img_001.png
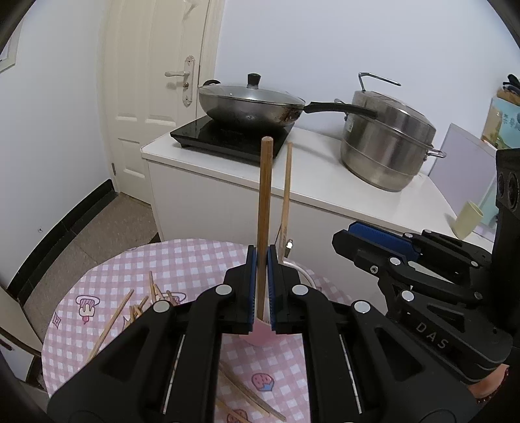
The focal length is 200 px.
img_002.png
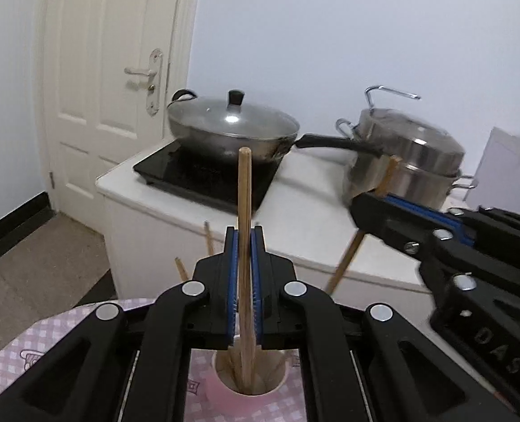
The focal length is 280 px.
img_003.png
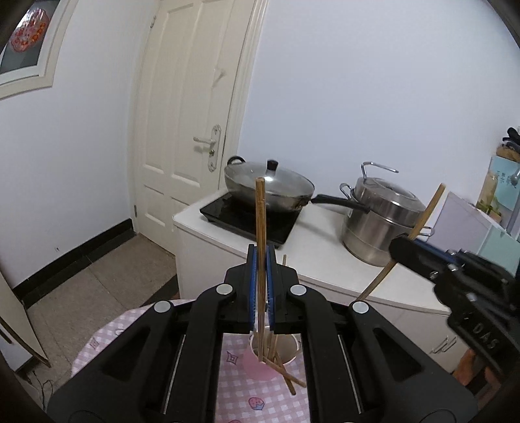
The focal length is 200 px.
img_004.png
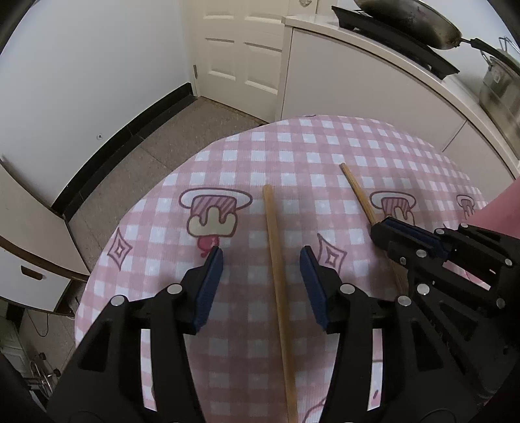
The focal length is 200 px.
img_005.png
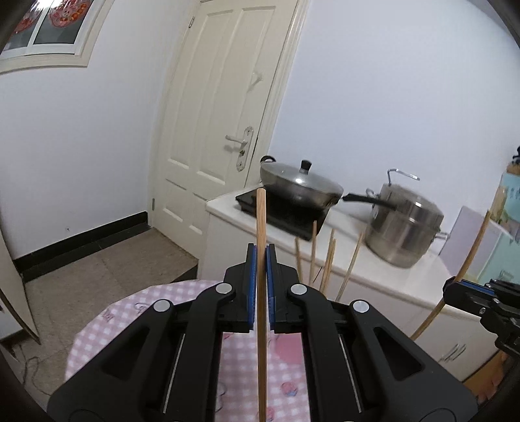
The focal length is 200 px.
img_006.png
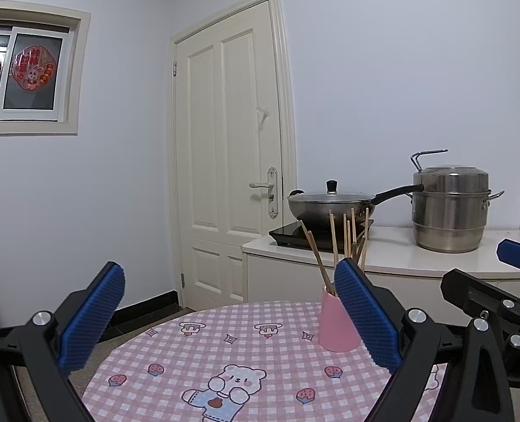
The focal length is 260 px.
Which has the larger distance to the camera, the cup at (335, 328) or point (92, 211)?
Point (92, 211)

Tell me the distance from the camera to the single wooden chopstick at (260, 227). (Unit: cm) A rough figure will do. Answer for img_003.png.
About 12 centimeters

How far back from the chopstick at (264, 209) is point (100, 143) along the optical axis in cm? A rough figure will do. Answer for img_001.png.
About 103 centimeters

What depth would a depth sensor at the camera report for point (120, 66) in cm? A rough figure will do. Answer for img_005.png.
About 86 centimeters

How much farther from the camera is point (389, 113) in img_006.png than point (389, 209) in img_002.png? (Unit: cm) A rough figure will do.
85 centimeters

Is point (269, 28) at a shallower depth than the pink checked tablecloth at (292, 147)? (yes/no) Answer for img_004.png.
No

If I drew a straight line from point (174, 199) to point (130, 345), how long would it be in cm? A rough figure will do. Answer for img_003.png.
About 134 centimeters

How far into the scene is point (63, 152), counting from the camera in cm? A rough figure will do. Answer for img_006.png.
About 119 centimeters

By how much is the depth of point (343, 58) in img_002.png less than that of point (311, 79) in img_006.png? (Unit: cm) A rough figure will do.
43 centimeters

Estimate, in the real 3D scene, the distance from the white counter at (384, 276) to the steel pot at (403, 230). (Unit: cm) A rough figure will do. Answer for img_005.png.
About 16 centimeters

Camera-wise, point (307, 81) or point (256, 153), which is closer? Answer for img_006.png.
Point (307, 81)

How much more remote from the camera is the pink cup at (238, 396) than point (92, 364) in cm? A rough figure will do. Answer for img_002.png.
About 18 centimeters

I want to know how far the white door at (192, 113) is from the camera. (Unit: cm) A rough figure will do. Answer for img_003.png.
About 101 centimeters

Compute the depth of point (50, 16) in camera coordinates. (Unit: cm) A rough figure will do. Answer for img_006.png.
About 91 centimeters

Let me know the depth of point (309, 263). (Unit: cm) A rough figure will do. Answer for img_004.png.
About 10 centimeters

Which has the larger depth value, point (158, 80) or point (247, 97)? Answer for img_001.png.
Point (158, 80)

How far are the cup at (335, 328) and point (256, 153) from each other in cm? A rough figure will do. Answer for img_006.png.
About 110 centimeters

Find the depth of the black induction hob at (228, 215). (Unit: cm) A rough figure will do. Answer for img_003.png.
About 61 centimeters

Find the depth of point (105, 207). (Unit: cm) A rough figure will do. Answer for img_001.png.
About 125 centimeters

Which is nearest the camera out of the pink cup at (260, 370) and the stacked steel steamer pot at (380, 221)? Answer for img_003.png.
The pink cup

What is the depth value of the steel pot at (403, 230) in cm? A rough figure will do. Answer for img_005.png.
About 51 centimeters

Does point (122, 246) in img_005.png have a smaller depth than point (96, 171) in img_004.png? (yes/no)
No

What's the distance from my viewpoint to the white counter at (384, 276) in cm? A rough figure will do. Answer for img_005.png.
About 48 centimeters

